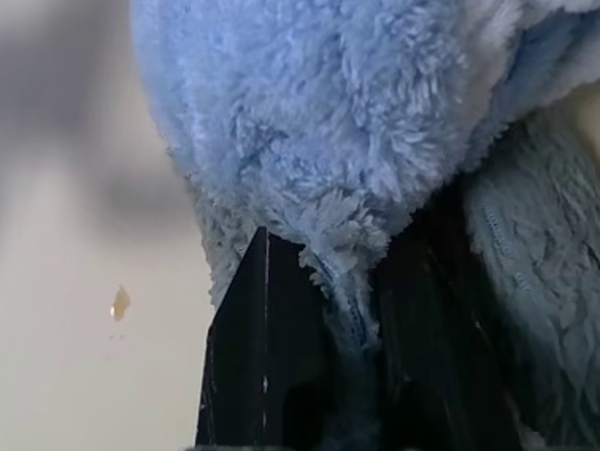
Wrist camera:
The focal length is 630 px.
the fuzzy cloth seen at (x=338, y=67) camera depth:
0.088 m
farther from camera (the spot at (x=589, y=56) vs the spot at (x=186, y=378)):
the spot at (x=186, y=378)
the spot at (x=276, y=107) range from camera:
0.093 m
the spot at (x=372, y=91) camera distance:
0.088 m
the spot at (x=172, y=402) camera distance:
0.169 m
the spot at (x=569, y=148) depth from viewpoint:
0.102 m
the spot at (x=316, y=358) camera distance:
0.085 m
